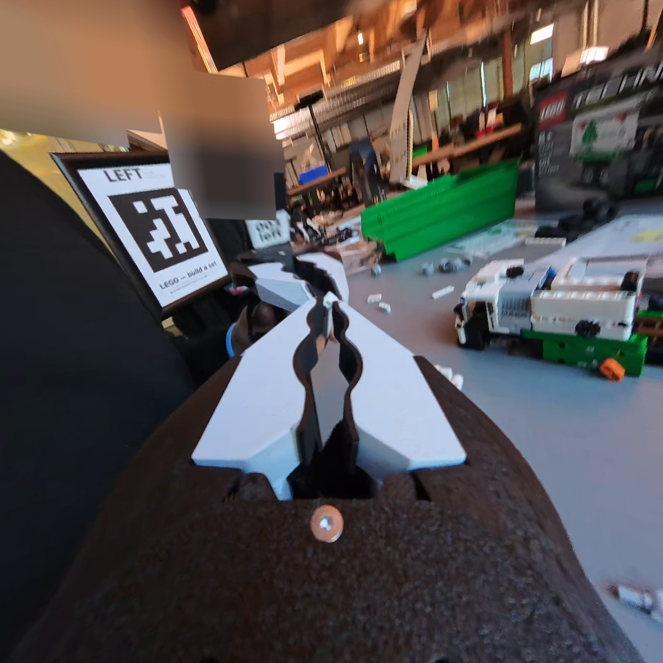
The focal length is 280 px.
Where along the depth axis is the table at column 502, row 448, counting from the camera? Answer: 6.6 centimetres.
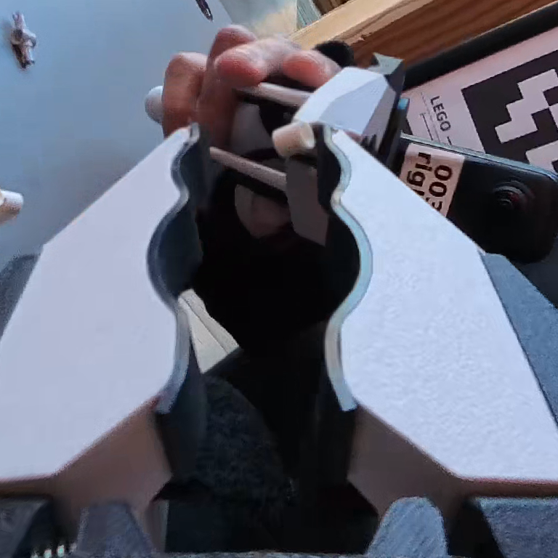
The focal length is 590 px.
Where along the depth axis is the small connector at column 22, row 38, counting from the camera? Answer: 23.8 centimetres.
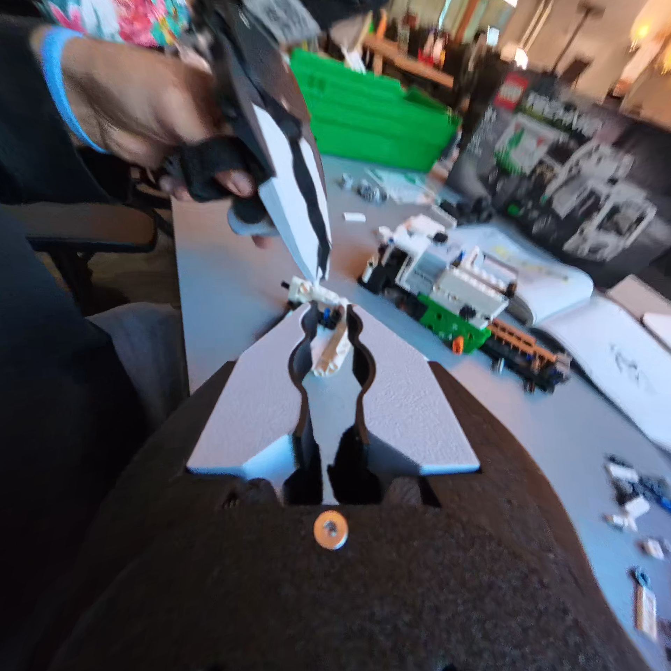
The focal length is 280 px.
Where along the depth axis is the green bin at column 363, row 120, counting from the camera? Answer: 47.5 centimetres.
